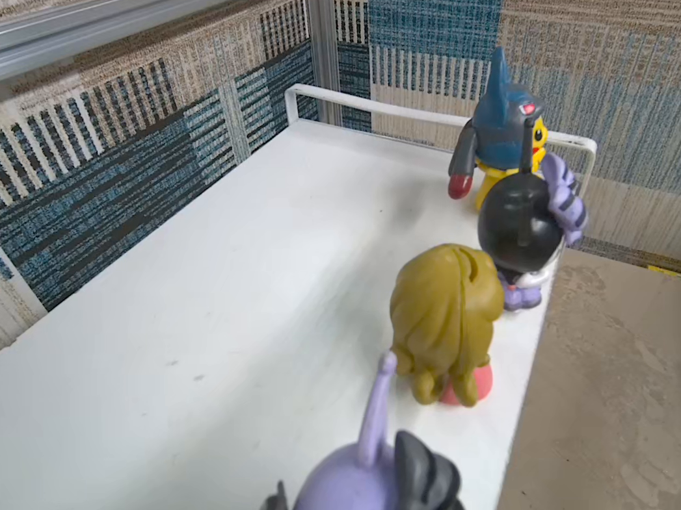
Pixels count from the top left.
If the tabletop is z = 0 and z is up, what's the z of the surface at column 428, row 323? 41mm.
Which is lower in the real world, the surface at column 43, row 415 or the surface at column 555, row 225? The surface at column 43, row 415.
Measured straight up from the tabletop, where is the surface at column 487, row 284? 49mm.
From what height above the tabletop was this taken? 139mm.
